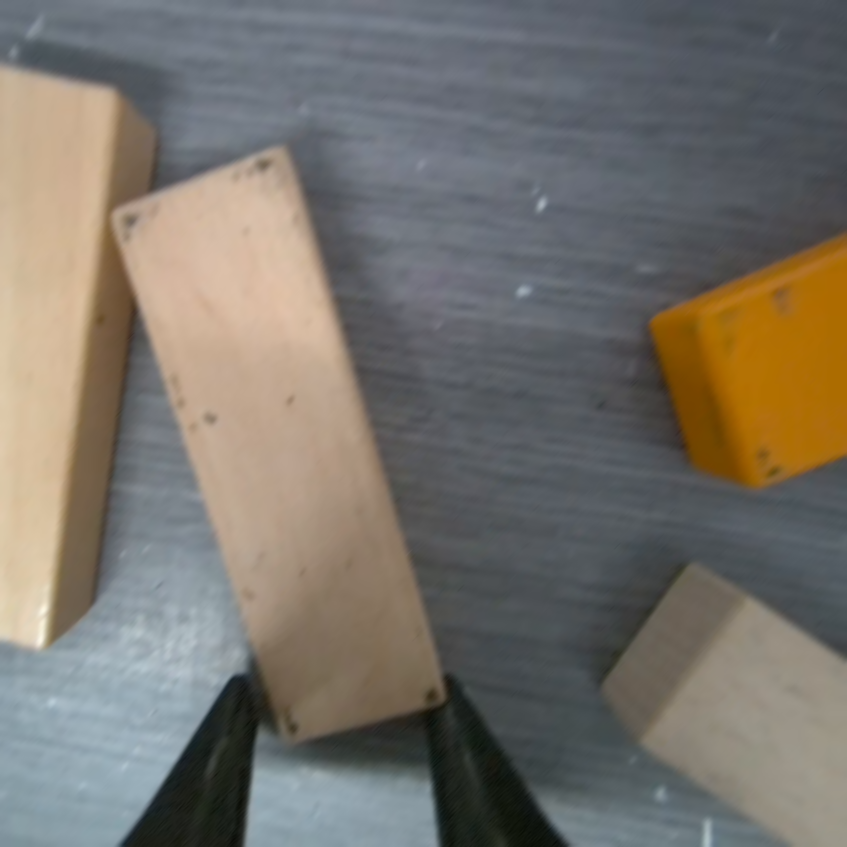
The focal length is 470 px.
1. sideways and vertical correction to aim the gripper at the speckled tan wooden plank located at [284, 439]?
left: 12 millimeters, up: 52 millimeters
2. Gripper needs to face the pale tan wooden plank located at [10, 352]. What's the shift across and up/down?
left: 57 millimeters, up: 64 millimeters
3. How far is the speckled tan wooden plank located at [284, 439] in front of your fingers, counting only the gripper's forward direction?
6 millimeters
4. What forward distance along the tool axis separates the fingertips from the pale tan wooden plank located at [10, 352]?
11 millimeters
